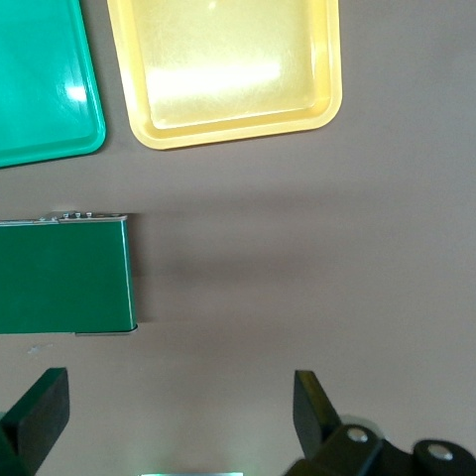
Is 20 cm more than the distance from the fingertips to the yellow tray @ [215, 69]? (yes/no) No
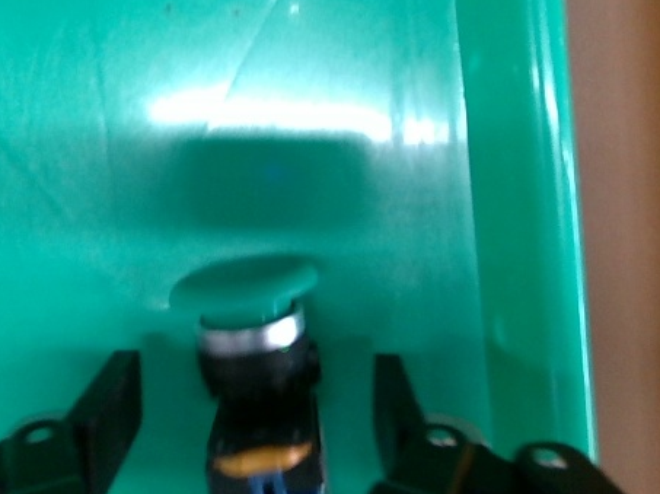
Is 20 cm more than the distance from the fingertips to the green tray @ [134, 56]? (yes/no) Yes
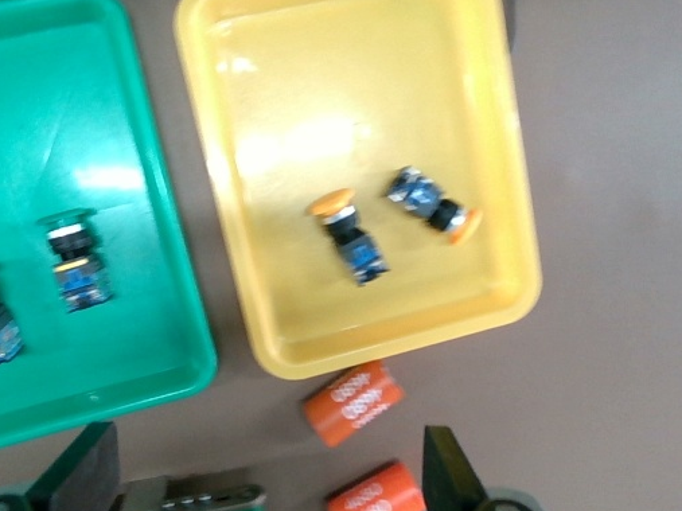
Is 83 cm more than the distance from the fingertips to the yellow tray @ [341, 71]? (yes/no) Yes
